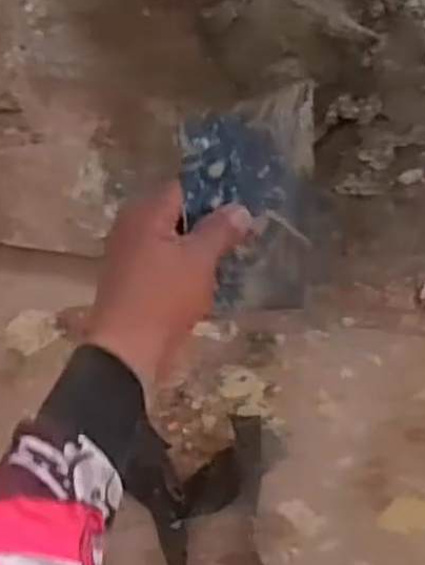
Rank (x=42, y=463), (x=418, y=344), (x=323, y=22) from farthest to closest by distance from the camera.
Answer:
(x=418, y=344) > (x=323, y=22) > (x=42, y=463)

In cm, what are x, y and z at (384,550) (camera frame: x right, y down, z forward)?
(14.5, 22.8, 69.4)

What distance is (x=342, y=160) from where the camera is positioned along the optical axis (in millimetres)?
660

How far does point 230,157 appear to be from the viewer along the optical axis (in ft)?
1.66

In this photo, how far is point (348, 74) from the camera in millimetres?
634

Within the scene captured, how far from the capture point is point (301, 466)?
69.8 cm

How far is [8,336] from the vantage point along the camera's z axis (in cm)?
72.0

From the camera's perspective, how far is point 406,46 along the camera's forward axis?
23.52 inches

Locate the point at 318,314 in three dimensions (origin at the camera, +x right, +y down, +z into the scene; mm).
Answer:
(91, 28, 714)

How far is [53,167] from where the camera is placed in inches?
27.66

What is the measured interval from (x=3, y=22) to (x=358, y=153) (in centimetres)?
32.3

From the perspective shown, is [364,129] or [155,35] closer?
[364,129]

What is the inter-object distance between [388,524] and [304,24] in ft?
1.34

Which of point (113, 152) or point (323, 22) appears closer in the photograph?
point (323, 22)

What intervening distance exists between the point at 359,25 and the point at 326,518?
1.298ft

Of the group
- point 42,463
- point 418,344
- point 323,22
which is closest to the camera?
point 42,463

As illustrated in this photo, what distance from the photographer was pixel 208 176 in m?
0.50

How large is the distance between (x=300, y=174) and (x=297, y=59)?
14.3cm

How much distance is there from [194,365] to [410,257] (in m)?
0.20

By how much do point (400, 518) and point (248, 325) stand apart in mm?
207

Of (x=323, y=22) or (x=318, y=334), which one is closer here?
(x=323, y=22)

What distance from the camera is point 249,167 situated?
514 mm

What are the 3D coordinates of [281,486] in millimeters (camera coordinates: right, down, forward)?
(59, 175, 698)
